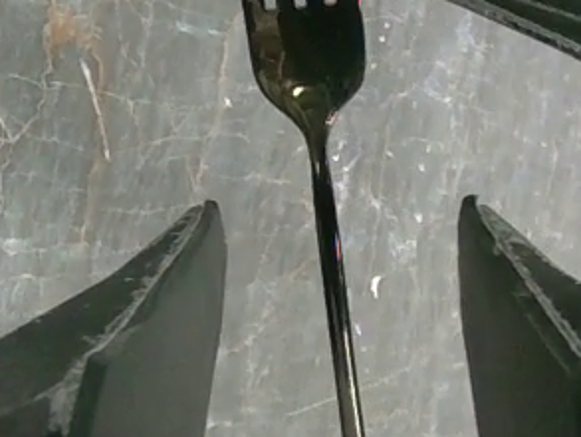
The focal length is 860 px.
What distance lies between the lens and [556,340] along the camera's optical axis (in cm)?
8.7

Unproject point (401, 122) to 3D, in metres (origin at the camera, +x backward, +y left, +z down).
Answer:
(-0.413, -0.055, -0.047)

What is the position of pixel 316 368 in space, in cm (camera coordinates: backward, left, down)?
(-39.3, -1.3, 6.6)

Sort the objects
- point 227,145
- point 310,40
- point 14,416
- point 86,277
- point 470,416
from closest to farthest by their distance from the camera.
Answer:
point 14,416
point 310,40
point 86,277
point 227,145
point 470,416

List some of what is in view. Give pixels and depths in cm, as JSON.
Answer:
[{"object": "black fork", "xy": [314, 72], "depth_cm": 16.8}]

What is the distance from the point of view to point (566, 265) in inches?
24.34

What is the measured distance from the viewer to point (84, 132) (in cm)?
27.0

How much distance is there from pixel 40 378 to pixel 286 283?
0.29m

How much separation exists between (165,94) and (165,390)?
0.658 feet

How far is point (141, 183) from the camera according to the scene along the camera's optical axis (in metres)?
0.29

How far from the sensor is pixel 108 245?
0.940 ft

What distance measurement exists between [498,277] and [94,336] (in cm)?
5.1

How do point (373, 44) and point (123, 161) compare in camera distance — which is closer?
point (123, 161)

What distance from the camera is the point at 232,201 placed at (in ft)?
1.08

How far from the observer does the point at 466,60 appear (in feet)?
1.48

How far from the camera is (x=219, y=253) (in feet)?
0.47

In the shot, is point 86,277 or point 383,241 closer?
point 86,277

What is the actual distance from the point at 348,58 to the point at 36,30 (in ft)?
0.39
